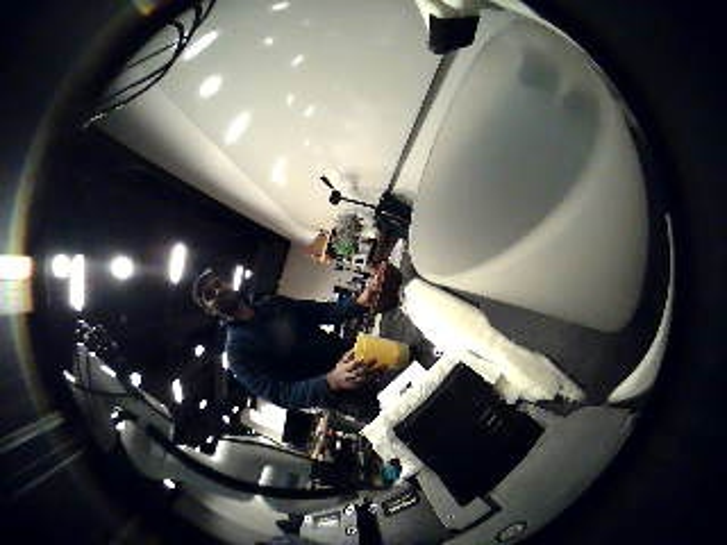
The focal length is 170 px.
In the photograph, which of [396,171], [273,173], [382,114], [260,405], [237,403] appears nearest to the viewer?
[382,114]

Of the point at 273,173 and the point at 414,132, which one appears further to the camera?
the point at 273,173

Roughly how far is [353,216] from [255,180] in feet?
3.51

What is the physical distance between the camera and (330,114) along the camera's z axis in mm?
568

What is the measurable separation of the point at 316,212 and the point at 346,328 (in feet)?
14.12

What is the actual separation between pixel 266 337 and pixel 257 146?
1155mm

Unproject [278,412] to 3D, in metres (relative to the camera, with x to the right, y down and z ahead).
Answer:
(-2.989, 4.973, 4.552)

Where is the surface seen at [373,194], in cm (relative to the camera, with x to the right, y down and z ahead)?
(6.8, -54.8, 121.3)

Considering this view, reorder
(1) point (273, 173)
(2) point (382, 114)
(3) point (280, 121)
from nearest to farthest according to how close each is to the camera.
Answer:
(2) point (382, 114) → (3) point (280, 121) → (1) point (273, 173)

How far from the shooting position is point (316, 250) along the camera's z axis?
8.635 feet

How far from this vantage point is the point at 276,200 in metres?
1.97

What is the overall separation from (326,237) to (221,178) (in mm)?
1665

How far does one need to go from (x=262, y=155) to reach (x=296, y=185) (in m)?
0.43

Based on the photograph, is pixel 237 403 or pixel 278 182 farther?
pixel 237 403

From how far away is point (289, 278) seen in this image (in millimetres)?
6201

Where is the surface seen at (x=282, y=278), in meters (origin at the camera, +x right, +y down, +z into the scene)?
(-3.074, 0.342, 6.215)

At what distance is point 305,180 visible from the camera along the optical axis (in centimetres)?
126.7

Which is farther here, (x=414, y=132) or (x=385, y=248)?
(x=385, y=248)

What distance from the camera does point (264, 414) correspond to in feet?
14.45

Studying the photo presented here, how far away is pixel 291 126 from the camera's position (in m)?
0.67

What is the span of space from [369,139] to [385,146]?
80 mm

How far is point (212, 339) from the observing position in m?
3.30

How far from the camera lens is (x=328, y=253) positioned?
2.52 metres
